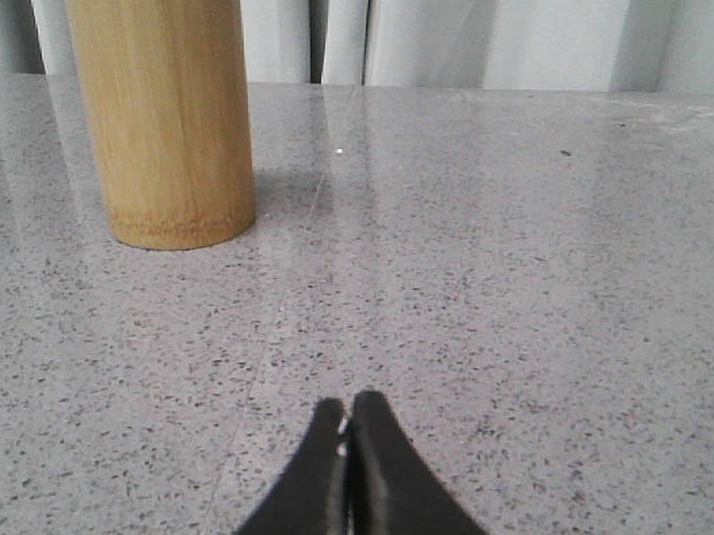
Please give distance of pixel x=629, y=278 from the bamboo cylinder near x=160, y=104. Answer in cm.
22.9 centimetres
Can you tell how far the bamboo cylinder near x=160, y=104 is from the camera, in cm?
29.5 centimetres
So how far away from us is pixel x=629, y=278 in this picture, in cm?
31.6 centimetres
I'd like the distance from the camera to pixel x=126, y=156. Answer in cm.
30.7 centimetres
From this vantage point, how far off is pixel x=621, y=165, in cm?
45.3 centimetres
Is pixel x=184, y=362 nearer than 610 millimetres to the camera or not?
Yes
